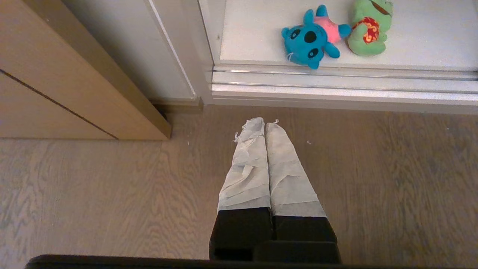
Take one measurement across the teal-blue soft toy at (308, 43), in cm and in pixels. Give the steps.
Physical span ~ 16.8 cm
Edge pixels: (288, 59), (336, 24)
Apparent span = sqrt((336 - 288)**2 + (59 - 24)**2) = 59 px
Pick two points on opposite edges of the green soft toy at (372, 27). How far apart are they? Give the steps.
Physical span ~ 10.9 cm
Edge pixels: (351, 23), (387, 30)
Apparent span = sqrt((387 - 351)**2 + (30 - 23)**2) = 37 px
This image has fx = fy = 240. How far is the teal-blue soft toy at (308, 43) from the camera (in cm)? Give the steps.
Distance = focal length * physical span / apparent span = 240 * 16.8 / 59 = 68.3 cm
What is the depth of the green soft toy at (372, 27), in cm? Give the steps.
Distance = focal length * physical span / apparent span = 240 * 10.9 / 37 = 70.7 cm
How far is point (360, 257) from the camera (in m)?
0.624
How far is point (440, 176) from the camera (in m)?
0.684
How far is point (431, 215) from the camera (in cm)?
65.1
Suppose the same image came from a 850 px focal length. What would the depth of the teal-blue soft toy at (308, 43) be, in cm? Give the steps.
Distance = focal length * physical span / apparent span = 850 * 16.8 / 59 = 242.0 cm
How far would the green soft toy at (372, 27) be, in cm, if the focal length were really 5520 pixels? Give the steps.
Distance = focal length * physical span / apparent span = 5520 * 10.9 / 37 = 1626.2 cm
